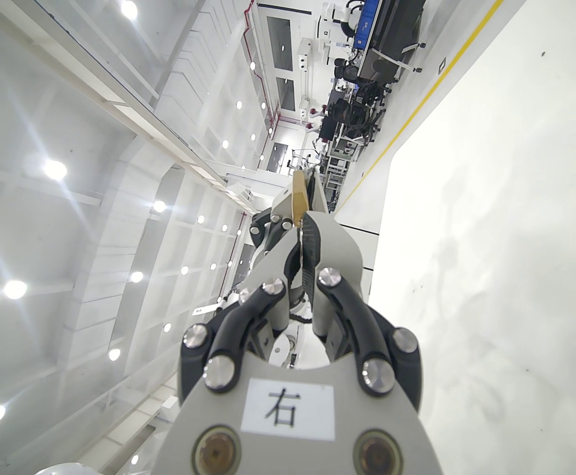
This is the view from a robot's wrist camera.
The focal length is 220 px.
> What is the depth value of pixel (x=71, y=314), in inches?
103.1in
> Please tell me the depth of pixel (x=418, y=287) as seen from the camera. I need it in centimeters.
32.6cm
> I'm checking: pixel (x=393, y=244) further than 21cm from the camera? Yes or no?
yes
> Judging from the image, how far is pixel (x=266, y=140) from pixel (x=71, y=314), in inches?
212.6in
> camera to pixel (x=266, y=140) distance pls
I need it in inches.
236.9in
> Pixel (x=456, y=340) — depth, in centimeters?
22.7cm
